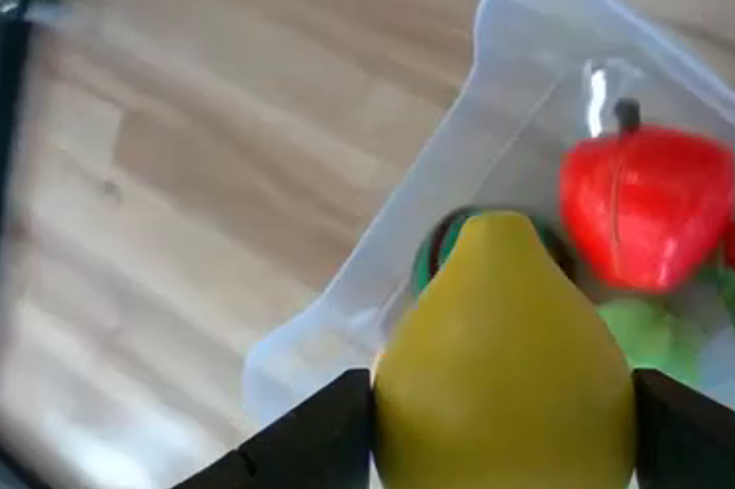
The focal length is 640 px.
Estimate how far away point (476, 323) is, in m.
0.095
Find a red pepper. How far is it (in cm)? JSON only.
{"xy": [649, 179], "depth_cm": 19.6}
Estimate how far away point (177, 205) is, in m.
0.362
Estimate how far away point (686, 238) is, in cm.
20.1
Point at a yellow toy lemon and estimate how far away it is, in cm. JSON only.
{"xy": [504, 387], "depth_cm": 9.1}
